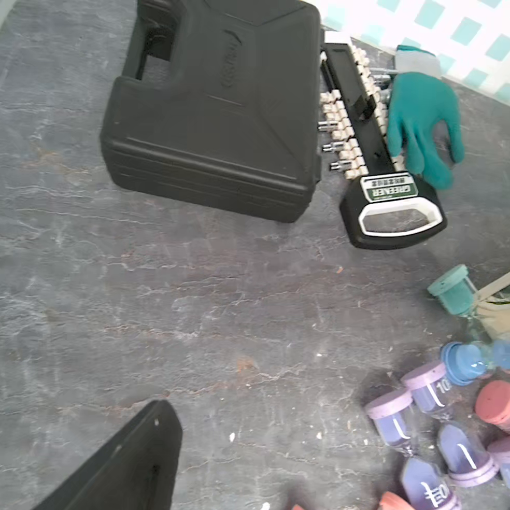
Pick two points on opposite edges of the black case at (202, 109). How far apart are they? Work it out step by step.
True size ≈ 20.2 cm
Opposite edges: (106, 109), (318, 111)
Apparent size = sqrt((318 - 106)^2 + (111 - 109)^2) = 212 px
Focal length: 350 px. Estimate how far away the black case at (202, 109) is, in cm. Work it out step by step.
Distance = focal length * true size / apparent size = 350 * 20.2 / 212 = 33.3 cm
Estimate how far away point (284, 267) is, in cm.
38.4
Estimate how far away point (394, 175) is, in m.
0.404
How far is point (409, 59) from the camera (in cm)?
47.9
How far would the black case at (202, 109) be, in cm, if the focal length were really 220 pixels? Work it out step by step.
Distance = focal length * true size / apparent size = 220 * 20.2 / 212 = 21.0 cm
